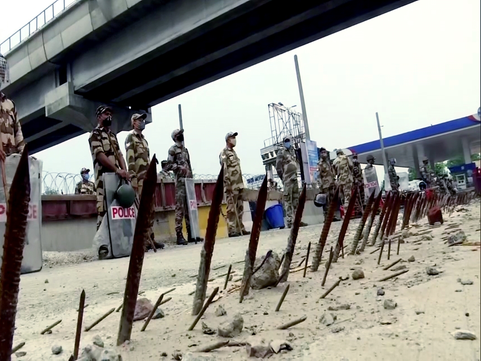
(1) I'd like the distance from the camera to the white riot shield at (1, 213).
Options: 4.07 metres | 1.78 metres | 2.69 metres | 1.17 metres
Solution: 4.07 metres
(2) Let me know the depth of pixel (172, 261).
Options: 6.68 metres | 2.59 metres | 4.16 metres
Solution: 6.68 metres
(3) How far is pixel (445, 152) from where the picture was taken?
Options: 5.05 metres | 2.98 metres
Solution: 5.05 metres
(4) Camera distance of pixel (39, 105)?
Options: 46.98 metres | 10.35 metres | 22.05 metres | 4.86 metres
Solution: 4.86 metres
(5) From the camera, how far is pixel (187, 226)?
Options: 6.23 metres | 15.02 metres | 9.67 metres | 23.32 metres
Solution: 6.23 metres
(6) Work out how far the white riot shield at (1, 213) is from pixel (445, 152).
Options: 3.65 metres | 7.88 metres
Solution: 3.65 metres
(7) Estimate the real-world distance between pixel (39, 105) and pixel (172, 261).
Options: 2.59 metres | 1.22 metres
Solution: 2.59 metres
